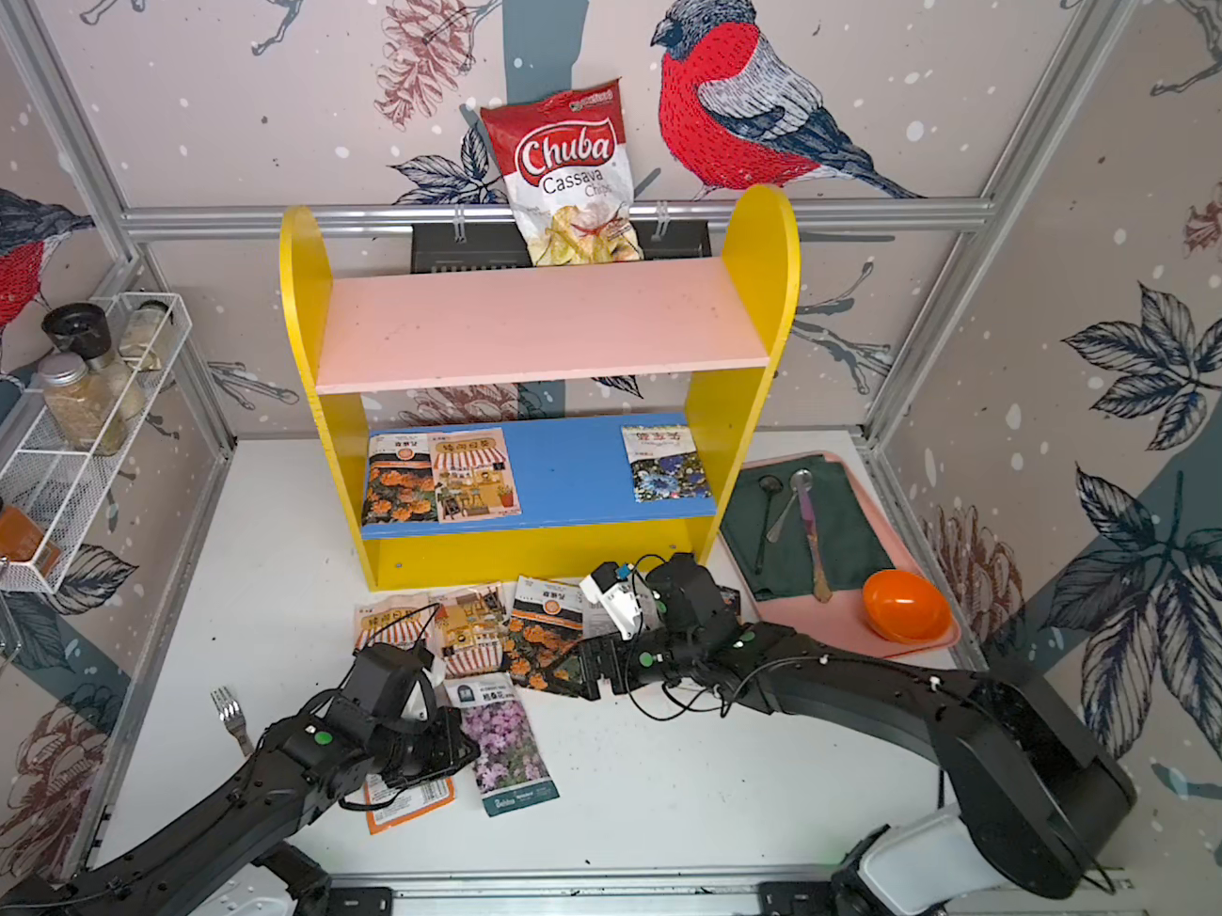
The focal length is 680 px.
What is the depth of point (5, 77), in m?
0.762
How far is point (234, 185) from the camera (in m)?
0.934
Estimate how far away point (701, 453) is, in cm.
100.9
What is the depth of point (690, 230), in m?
0.931
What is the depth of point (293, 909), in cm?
63.4
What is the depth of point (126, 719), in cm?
95.5
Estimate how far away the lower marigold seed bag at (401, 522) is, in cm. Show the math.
Edge pixels: (364, 524), (438, 521)
Actual span ≈ 10.1 cm
Span in pixels = √((438 − 364)² + (524 − 521)²) = 74 px
Depth = focal length × actual span / span in pixels = 680 × 10.1 / 74 = 92.8 cm
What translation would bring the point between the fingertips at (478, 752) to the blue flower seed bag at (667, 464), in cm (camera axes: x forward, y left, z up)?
17.9, -26.5, 35.2
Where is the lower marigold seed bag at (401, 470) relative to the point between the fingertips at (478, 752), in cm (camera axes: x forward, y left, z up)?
17.3, 12.1, 34.2
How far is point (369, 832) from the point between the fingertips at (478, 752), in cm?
16.0
